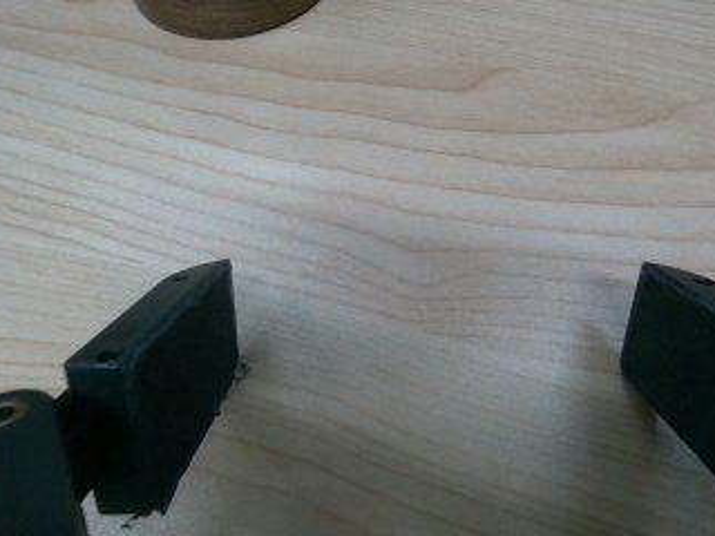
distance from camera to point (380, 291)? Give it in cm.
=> 10.9 cm.
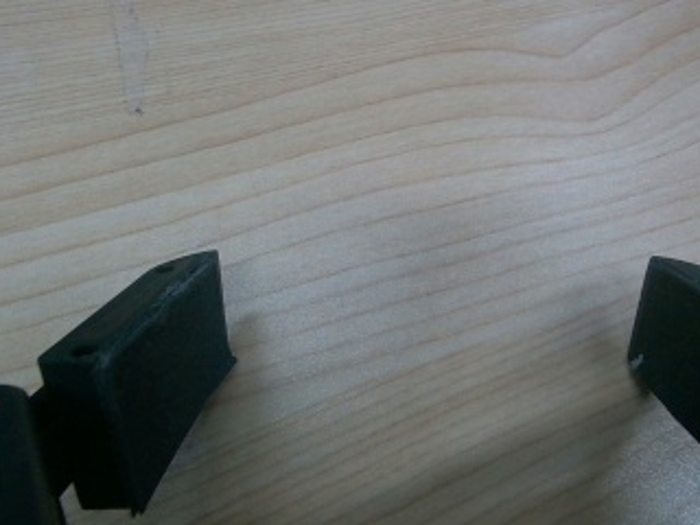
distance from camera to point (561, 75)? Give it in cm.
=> 13.1 cm.
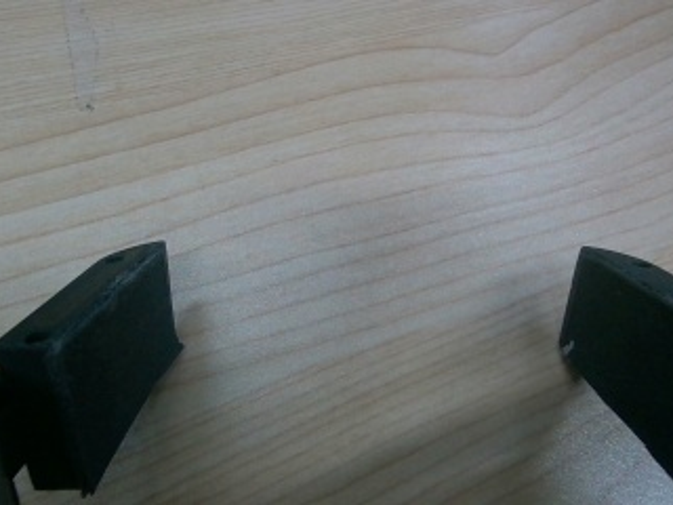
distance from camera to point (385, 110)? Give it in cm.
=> 12.9 cm.
